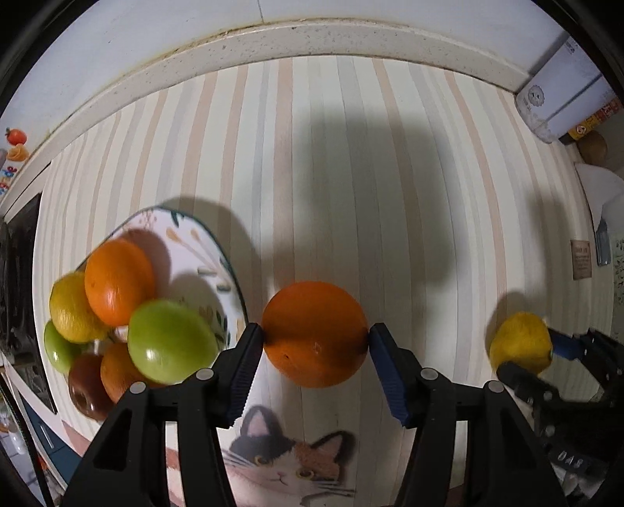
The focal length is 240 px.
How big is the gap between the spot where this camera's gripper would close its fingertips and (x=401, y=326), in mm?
68

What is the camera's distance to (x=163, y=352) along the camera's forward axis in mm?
105

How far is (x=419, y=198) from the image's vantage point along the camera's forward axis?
16.2cm

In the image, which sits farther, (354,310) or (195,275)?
(195,275)

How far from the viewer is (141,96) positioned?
6.99 inches

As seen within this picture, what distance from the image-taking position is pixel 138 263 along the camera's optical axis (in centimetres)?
12.5

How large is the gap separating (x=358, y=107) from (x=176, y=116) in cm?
17.4

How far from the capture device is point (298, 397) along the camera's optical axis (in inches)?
6.15

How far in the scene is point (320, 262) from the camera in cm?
16.2

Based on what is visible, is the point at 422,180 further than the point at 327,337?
Yes

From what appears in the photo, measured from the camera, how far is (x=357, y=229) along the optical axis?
0.533ft

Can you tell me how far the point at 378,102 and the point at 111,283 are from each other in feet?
0.800

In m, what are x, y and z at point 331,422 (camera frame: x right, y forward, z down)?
(0.014, 0.154, 0.120)

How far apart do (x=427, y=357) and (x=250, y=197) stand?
17.7cm

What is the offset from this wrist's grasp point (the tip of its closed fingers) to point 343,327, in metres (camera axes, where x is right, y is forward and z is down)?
(0.014, -0.020, -0.005)

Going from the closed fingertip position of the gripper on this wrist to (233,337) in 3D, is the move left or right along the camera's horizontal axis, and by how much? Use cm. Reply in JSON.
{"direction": "left", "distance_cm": 5.4}

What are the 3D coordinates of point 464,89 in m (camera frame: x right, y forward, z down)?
(0.165, 0.168, -0.192)

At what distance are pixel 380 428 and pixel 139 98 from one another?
426mm

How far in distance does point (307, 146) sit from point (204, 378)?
0.544 ft

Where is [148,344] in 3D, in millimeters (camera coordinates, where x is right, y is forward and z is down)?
(-91, 103, 44)

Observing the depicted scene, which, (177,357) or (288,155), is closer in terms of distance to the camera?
(177,357)

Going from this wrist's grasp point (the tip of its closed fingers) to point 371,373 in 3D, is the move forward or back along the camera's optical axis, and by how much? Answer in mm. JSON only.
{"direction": "forward", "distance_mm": 25}

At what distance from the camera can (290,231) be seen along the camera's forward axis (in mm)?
164

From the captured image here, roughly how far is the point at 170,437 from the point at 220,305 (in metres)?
0.159

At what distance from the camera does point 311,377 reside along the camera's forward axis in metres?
0.111
